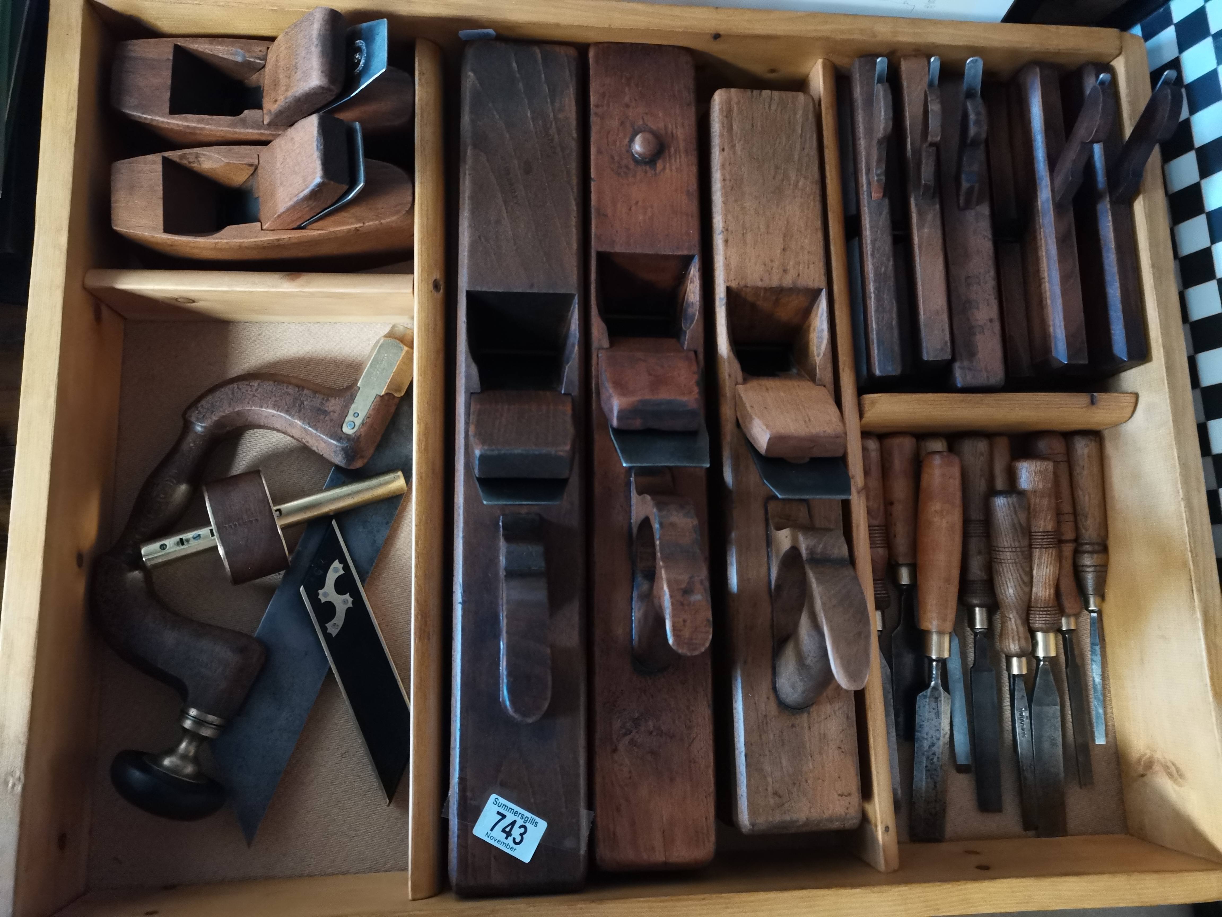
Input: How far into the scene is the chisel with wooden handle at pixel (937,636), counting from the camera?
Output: 68.6 centimetres
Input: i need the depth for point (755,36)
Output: 67.9 centimetres
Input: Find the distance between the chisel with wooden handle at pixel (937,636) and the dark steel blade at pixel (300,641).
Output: 43.8 centimetres
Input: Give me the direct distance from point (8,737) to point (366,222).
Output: 37.2 centimetres
